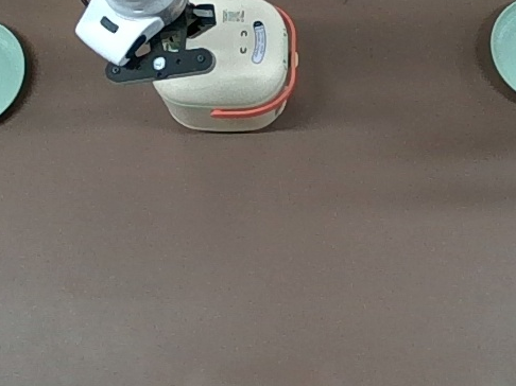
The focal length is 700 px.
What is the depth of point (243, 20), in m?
0.96
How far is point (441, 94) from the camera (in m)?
1.13
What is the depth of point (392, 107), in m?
1.13
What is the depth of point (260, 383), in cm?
97.9
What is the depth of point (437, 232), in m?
1.05
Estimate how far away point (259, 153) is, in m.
1.10
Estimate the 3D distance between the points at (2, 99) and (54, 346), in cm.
39.6
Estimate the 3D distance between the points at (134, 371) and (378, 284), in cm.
37.3
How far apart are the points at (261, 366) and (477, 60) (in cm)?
58.9
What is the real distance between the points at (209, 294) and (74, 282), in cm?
20.2
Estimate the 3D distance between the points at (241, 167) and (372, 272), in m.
0.25
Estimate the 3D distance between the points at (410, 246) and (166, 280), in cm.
36.8
